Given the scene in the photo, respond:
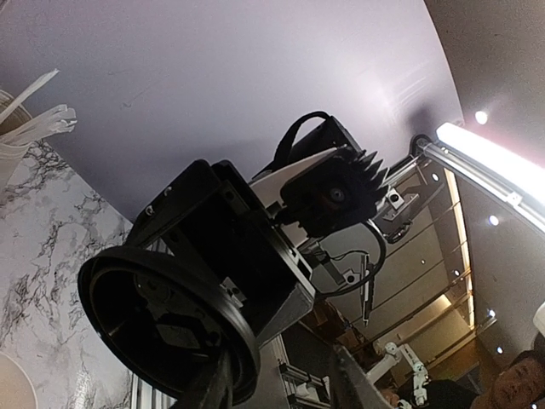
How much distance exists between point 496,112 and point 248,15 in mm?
2110

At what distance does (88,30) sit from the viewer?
1.460 ft

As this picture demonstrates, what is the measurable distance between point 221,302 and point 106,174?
66.1 centimetres

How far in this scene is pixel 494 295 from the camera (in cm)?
288.3

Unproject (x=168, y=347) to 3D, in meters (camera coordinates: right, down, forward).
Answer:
(-0.054, 0.068, 0.125)

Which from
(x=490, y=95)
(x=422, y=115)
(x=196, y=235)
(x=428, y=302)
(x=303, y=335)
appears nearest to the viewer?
(x=196, y=235)

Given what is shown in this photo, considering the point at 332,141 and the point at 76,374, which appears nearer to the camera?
the point at 332,141

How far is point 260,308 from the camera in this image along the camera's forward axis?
0.17m

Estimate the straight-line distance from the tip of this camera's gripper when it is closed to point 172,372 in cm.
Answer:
6.2

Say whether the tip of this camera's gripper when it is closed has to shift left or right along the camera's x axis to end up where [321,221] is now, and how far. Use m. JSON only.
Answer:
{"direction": "right", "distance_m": 0.022}

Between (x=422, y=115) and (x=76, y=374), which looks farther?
(x=422, y=115)

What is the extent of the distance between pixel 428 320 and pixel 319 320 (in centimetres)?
185.4

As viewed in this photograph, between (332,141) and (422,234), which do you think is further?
(422,234)

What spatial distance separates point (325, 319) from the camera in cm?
392.5

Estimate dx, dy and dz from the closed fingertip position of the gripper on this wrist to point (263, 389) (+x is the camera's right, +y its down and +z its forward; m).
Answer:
(-0.037, 0.410, 0.551)

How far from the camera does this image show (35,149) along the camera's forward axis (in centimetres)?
43.2

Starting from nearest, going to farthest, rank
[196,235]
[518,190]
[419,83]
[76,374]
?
[196,235] → [76,374] → [518,190] → [419,83]

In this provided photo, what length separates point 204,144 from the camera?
0.65 meters

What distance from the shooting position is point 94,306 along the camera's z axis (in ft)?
0.34

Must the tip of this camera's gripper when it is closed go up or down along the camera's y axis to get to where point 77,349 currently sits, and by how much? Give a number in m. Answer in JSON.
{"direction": "down", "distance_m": 0.144}

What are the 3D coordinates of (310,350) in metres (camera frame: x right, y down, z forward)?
(0.425, 1.822, 3.420)

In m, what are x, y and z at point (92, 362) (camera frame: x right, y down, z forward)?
(-0.267, 0.219, 0.315)

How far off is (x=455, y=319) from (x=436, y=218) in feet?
6.85

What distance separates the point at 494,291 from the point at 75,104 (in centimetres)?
420.2

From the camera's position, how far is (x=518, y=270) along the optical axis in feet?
7.39

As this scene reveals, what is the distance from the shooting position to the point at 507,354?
2.85 metres

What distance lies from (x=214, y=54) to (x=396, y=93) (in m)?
0.48
